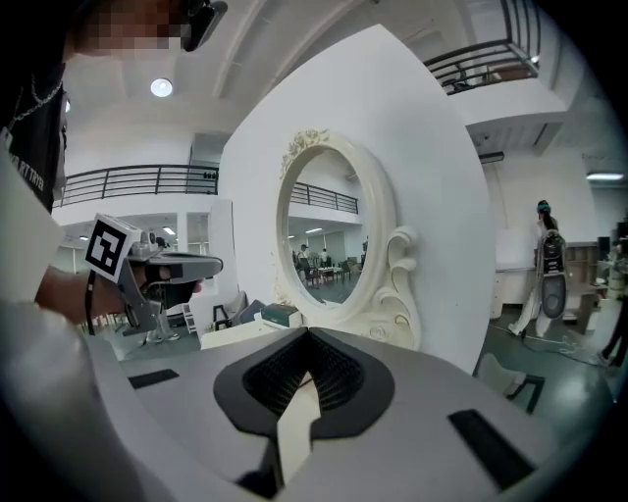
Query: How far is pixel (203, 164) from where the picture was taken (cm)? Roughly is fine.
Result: Approx. 340 cm.
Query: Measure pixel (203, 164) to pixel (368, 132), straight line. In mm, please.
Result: Approx. 5116 mm.
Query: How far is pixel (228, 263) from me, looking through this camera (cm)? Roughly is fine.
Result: Approx. 162 cm.
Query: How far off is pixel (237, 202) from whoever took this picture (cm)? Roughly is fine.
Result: Approx. 144 cm.
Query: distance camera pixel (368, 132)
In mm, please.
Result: Approx. 313 mm.
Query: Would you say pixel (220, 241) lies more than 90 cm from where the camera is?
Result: Yes.
